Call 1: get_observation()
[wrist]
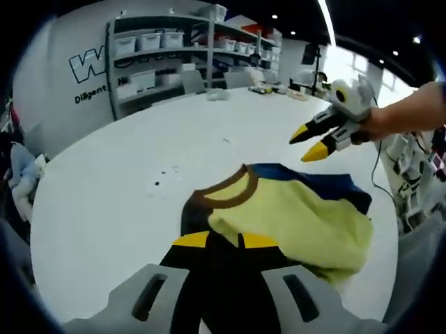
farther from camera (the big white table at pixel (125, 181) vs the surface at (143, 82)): the surface at (143, 82)
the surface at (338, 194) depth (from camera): 8.9 inches
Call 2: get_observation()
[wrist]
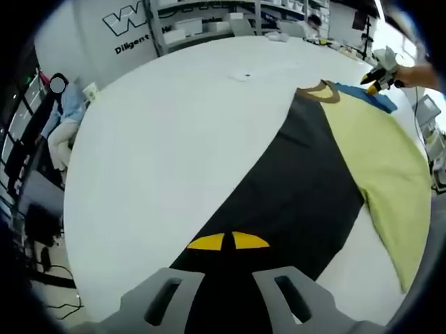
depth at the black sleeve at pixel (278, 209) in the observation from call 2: 5.1 inches
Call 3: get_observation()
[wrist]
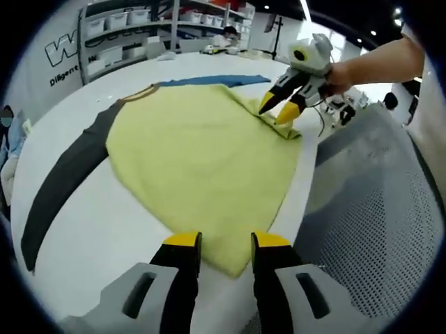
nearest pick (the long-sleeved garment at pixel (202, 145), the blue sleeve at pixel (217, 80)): the long-sleeved garment
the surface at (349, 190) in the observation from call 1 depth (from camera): 8.7 inches
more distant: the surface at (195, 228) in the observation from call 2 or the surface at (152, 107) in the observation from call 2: the surface at (152, 107) in the observation from call 2
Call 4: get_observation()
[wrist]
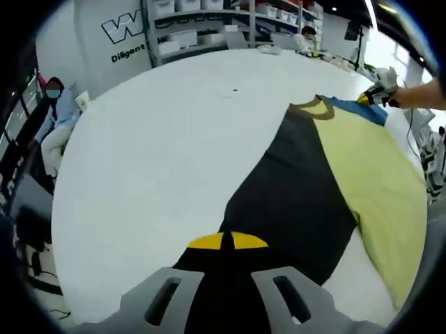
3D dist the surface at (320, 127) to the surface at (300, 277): 9.2 inches
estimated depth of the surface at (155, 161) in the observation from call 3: 7.3 inches
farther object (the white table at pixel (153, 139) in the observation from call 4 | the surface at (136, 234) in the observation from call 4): the white table at pixel (153, 139) in the observation from call 4
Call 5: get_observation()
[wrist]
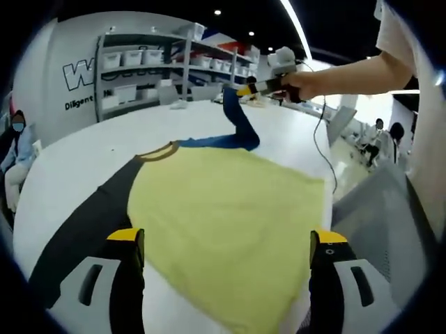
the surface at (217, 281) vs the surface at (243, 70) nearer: the surface at (217, 281)
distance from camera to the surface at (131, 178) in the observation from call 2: 6.6 inches
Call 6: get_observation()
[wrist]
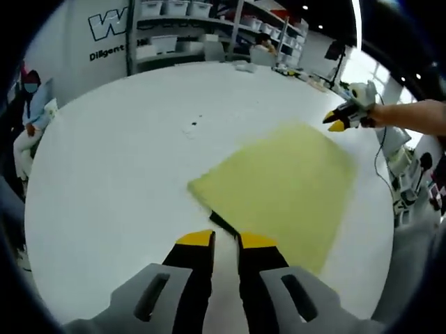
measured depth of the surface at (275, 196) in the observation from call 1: 9.8 inches
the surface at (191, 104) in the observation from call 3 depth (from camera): 11.6 inches
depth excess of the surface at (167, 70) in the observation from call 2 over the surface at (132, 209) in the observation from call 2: 9.2 inches
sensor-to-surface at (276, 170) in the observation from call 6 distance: 9.3 inches
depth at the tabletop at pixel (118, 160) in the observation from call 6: 7.9 inches
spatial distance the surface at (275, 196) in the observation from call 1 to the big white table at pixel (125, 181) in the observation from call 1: 12.4 inches
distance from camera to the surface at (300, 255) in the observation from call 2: 4.0 inches
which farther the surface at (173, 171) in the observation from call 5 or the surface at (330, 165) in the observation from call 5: the surface at (330, 165) in the observation from call 5
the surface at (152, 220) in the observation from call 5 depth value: 7.8 inches
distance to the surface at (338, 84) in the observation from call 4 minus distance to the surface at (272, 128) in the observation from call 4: 7.1 inches
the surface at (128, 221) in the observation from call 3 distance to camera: 5.0 inches
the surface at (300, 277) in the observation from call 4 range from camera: 1.9 inches
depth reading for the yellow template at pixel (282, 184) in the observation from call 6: 8.6 inches
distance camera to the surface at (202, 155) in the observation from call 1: 14.3 inches
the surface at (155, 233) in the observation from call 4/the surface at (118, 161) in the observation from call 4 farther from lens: the surface at (118, 161) in the observation from call 4
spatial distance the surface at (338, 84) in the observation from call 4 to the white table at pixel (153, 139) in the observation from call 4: 25.6 inches
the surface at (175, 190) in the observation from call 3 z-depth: 6.4 inches
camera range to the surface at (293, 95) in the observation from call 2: 9.2 inches
